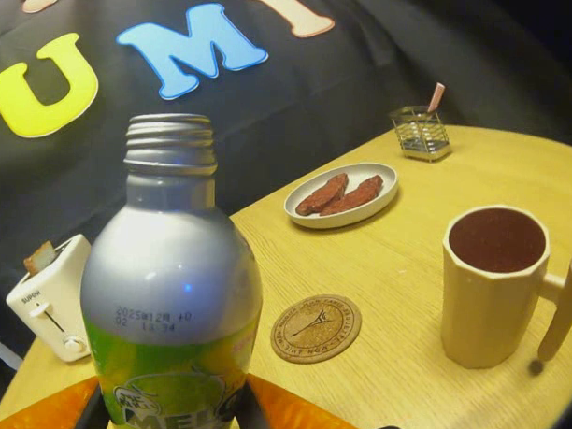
Query: What's the depth of the metal bottle seen at (x=170, y=284) in this frame?
a: 34.2 cm
b: 16.0 cm
c: 72.8 cm
d: 7.5 cm
Result: d
Query: Does the small white toaster seen at (x=53, y=298) or the white plate seen at (x=341, y=193) sit farther from the camera?
a: the small white toaster
b: the white plate
Result: b
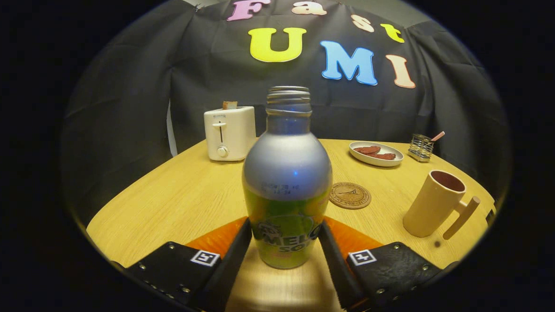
Query: What's the depth of the wooden table seen at (x=168, y=204) in this frame?
a: 22.8 cm
b: 41.2 cm
Result: a
Query: Does the metal bottle seen at (x=286, y=171) or the spot at pixel (x=394, y=155) sit farther from the camera?
a: the spot at pixel (x=394, y=155)
b: the metal bottle seen at (x=286, y=171)
Result: a
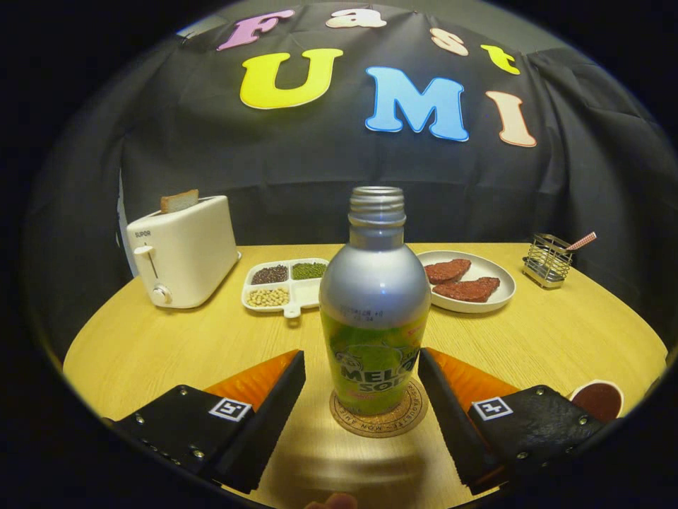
Query: What's the depth of the spot at pixel (x=367, y=95) in this frame?
a: 4.7 cm
b: 48.7 cm
c: 10.3 cm
d: 22.4 cm
Result: b
Query: Does the white toaster seen at (x=184, y=251) or the plate seen at (x=504, y=291) sit farther from the camera?
a: the white toaster
b: the plate
Result: b
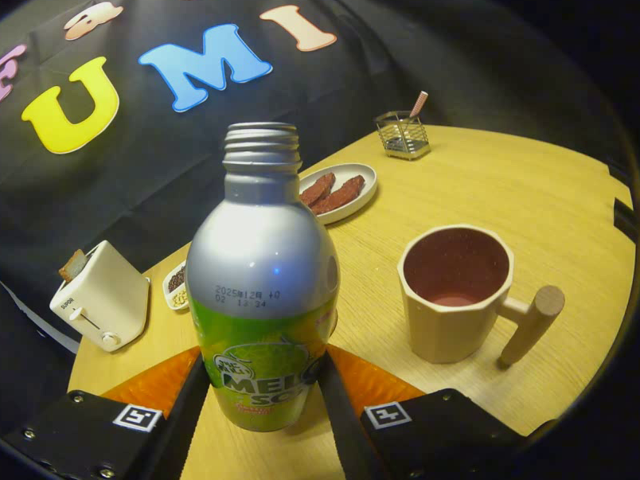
Query: What's the depth of the small dish seen at (x=177, y=284) in this frame?
a: 20.6 cm
b: 40.0 cm
c: 77.8 cm
Result: b
Query: Does the orange coaster seen at (x=149, y=386) or the white toaster seen at (x=101, y=304) sit farther from the camera?
a: the white toaster
b: the orange coaster
Result: a
